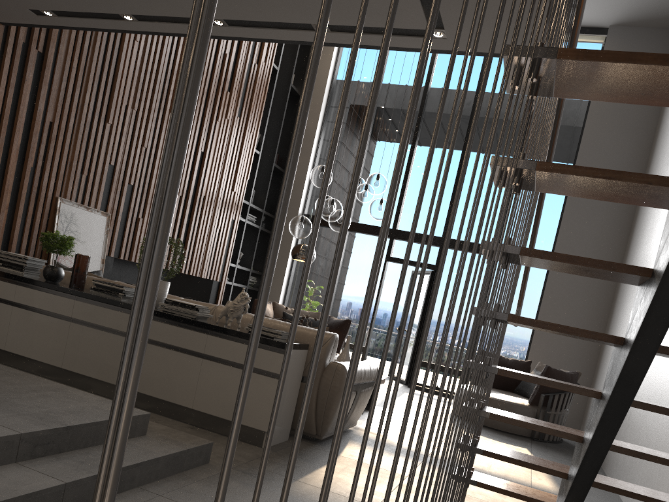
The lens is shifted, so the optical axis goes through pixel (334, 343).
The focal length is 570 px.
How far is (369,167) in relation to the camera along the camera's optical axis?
989cm

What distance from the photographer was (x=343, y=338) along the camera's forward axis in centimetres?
797

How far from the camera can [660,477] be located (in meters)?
3.60

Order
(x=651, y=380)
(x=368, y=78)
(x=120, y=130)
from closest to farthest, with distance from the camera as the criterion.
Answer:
1. (x=651, y=380)
2. (x=120, y=130)
3. (x=368, y=78)

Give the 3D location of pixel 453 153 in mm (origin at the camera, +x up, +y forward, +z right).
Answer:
(3136, 9433, 1967)

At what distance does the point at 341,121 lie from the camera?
0.54 m

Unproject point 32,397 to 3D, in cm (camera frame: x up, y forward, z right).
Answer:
(-26, 277, -146)

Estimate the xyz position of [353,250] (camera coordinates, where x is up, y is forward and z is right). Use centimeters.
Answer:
(163, 997, 32)

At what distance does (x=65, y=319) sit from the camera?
425 centimetres

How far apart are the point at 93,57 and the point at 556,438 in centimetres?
672

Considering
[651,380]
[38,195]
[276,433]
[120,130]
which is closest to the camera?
[276,433]

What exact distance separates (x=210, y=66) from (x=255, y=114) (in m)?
1.29

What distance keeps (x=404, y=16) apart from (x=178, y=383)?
2.64 meters

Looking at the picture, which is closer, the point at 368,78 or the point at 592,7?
the point at 592,7

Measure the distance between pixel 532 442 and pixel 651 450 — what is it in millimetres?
3976

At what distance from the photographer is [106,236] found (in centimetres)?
620

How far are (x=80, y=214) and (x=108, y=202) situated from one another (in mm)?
449

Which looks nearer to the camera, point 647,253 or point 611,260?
point 647,253

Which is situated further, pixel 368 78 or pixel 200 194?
pixel 368 78

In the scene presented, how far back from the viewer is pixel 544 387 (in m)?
6.66

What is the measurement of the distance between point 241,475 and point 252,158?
6.66m

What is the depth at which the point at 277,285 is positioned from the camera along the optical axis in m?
10.1

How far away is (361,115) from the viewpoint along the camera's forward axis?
9.96 meters
